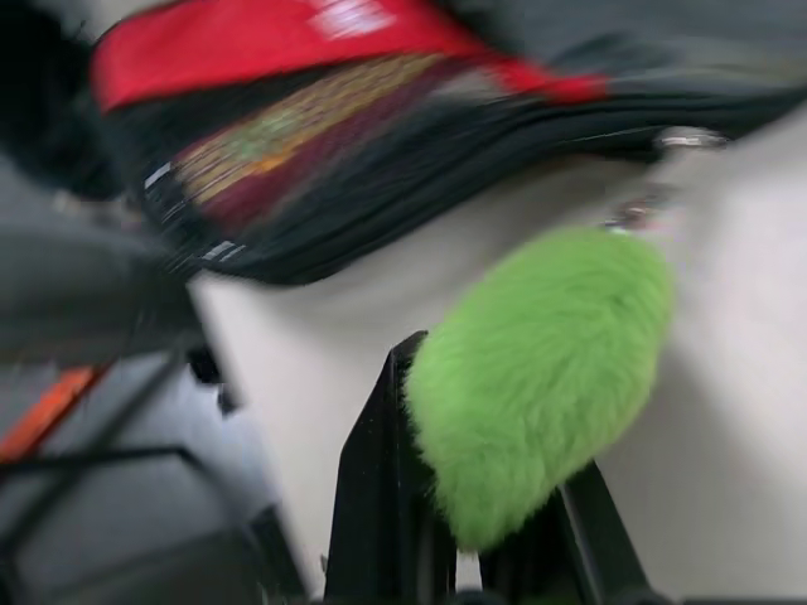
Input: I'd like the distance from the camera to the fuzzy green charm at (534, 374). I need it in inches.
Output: 2.3 in
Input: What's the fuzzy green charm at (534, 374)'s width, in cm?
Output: 2.8 cm
